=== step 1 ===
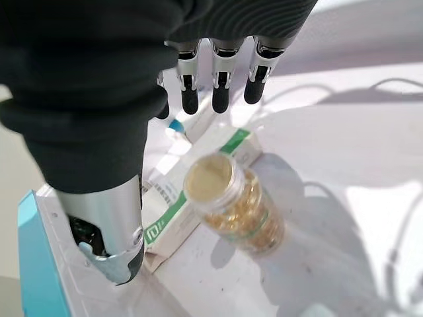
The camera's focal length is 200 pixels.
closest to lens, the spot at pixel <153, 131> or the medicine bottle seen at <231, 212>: the medicine bottle seen at <231, 212>
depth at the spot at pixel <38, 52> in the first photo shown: 4 centimetres
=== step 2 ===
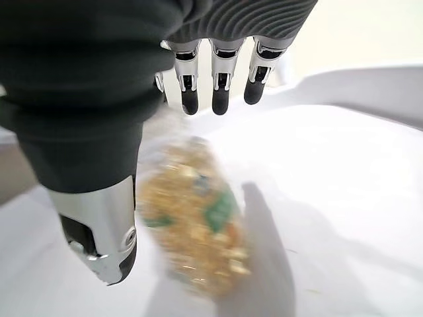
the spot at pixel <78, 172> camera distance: 6 centimetres
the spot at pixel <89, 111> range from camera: 5 centimetres
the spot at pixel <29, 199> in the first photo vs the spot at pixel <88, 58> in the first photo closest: the spot at pixel <88, 58> in the first photo
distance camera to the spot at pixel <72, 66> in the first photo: 4 centimetres
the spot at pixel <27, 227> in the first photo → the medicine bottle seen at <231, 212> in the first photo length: 19 centimetres
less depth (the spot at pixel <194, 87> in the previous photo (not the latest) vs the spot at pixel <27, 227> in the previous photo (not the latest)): the spot at pixel <194, 87> in the previous photo (not the latest)
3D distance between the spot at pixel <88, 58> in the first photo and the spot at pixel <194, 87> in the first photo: 10 centimetres
